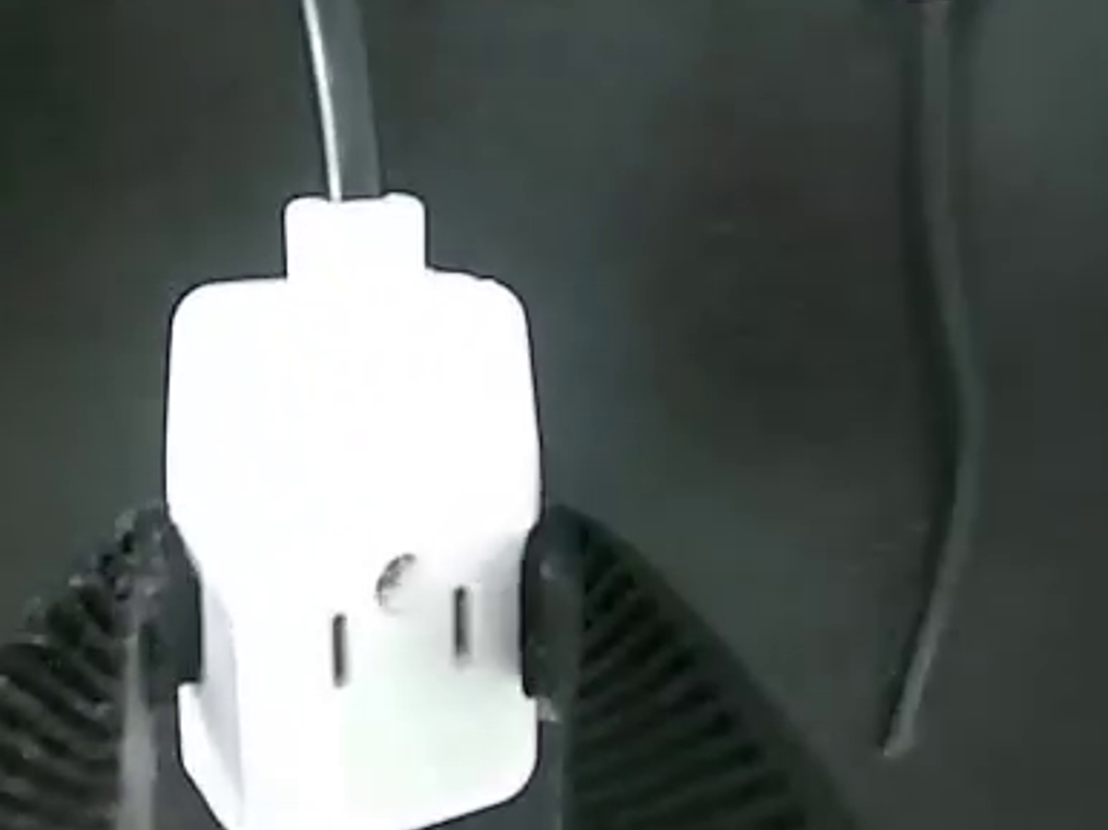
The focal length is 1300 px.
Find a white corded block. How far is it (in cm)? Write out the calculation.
Location: (351, 397)
Opposite edges: (182, 532), (526, 532)
Apparent span = 526 - 182 = 344 px
Real span ≈ 3.4 cm
Depth = focal length · real span / apparent span = 1300 · 3.4 / 344 = 12.8 cm
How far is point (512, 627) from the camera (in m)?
0.13
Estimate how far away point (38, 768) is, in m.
0.09
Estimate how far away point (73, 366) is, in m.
0.20
